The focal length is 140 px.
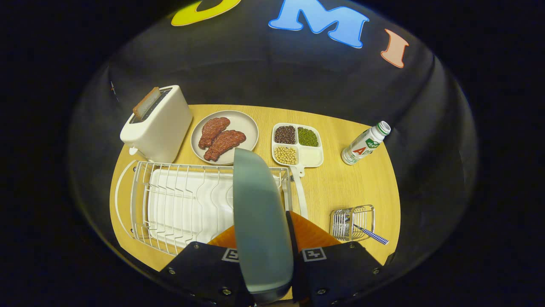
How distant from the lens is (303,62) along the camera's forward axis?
0.362 meters

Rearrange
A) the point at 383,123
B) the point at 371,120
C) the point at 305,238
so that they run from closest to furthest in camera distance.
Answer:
the point at 305,238
the point at 383,123
the point at 371,120

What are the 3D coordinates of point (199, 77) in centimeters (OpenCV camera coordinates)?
(-28.3, -34.6, 37.4)

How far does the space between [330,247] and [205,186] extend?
0.309m

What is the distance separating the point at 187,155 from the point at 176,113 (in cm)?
14.0

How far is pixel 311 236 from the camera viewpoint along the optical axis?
0.285 ft

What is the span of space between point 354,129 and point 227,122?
48.5 centimetres

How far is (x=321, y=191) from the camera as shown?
0.354m

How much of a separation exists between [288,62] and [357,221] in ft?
2.022

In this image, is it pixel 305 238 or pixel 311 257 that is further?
pixel 305 238

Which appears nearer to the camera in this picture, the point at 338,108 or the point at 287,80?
the point at 287,80

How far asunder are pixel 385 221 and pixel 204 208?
0.561m

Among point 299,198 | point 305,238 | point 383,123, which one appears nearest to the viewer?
point 305,238

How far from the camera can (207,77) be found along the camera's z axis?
0.381m

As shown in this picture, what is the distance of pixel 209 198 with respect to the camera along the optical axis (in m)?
0.288

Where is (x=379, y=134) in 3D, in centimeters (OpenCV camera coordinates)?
(25.6, -6.9, 27.1)

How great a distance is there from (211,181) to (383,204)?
21.50 inches

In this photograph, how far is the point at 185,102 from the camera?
1.073 ft

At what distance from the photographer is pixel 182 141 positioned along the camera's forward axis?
0.340 meters

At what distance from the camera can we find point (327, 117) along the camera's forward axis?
0.501 meters

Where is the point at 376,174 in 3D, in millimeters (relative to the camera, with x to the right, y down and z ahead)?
(364, 62, 409)

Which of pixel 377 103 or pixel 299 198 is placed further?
pixel 377 103

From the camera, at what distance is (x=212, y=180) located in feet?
1.009
